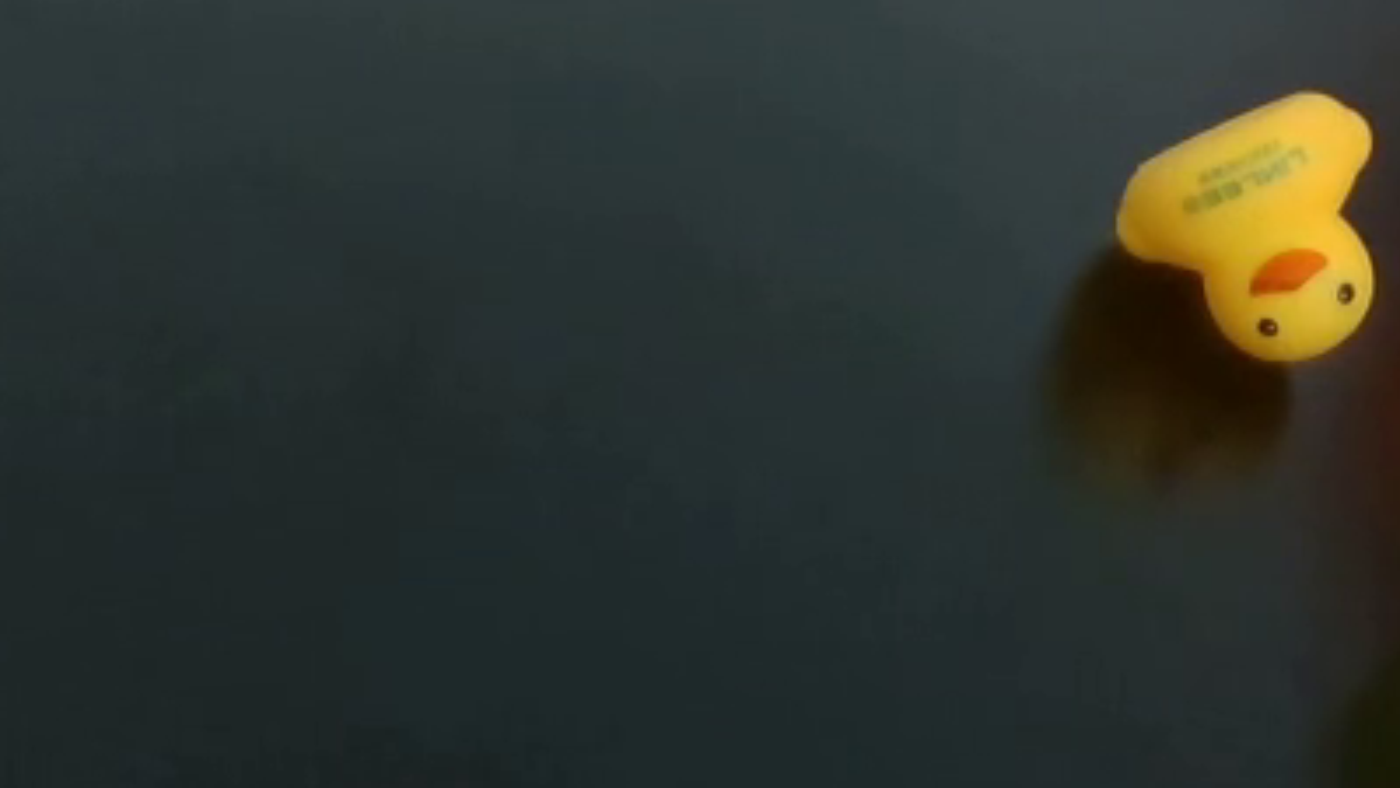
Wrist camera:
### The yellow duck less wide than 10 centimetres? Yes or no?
yes

